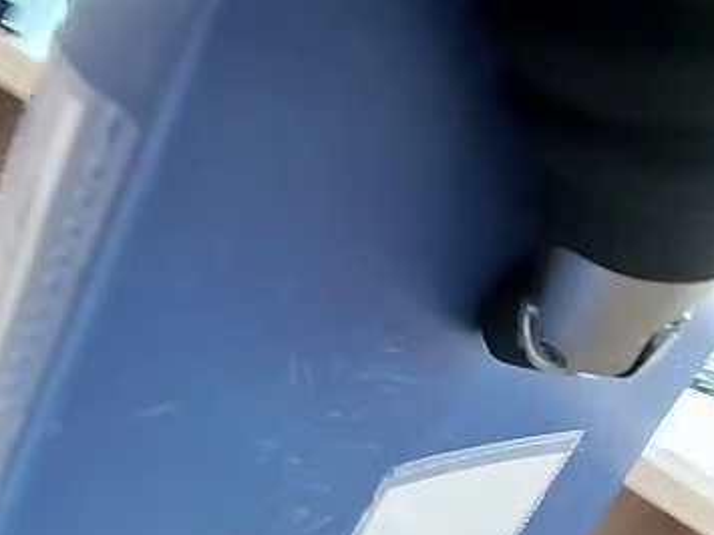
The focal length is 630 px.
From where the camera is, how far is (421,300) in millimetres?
98

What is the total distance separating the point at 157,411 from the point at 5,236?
28 mm

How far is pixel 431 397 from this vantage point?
112mm

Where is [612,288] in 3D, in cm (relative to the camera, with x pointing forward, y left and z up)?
(9.6, -3.7, -0.3)

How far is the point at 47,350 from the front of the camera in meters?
0.066

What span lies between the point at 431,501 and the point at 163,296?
83mm

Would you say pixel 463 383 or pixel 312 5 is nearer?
pixel 312 5

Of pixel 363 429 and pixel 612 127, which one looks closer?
pixel 612 127

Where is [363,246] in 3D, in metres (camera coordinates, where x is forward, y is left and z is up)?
(0.085, -0.001, 0.003)

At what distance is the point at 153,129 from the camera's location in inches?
2.60

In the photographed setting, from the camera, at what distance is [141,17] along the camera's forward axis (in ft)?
0.210

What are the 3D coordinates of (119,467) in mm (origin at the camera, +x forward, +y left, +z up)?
(78, 30, -26)

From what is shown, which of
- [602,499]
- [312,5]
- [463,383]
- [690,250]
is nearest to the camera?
[312,5]

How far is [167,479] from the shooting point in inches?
3.29

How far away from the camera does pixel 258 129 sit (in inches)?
2.75

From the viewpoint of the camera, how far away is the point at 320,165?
7.6cm

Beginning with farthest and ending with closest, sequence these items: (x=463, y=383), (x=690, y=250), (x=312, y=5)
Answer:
(x=463, y=383) → (x=690, y=250) → (x=312, y=5)

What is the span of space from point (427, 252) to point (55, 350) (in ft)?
0.171

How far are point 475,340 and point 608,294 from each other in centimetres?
2.4

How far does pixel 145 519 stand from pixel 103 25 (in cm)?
6.4

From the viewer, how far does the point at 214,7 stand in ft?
0.204

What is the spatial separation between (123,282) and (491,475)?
0.339 feet
